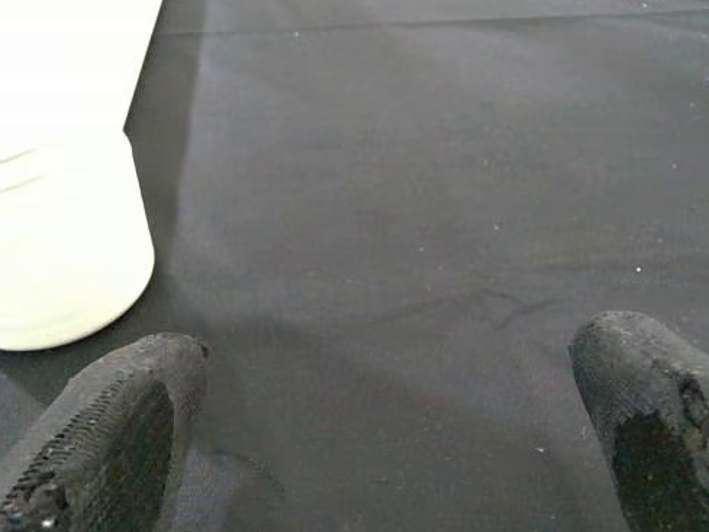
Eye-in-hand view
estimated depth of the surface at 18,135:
134 millimeters.
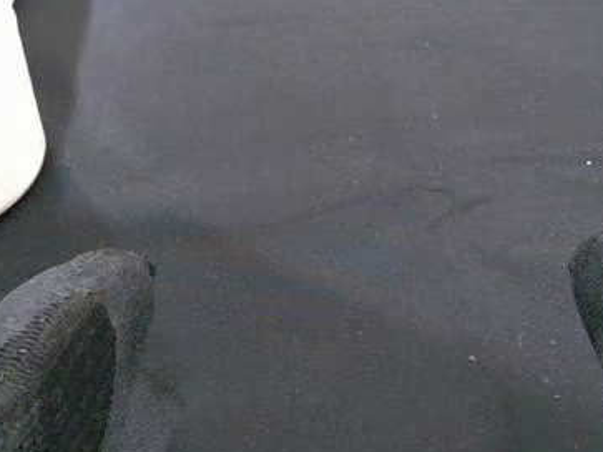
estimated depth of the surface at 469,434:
153 millimeters.
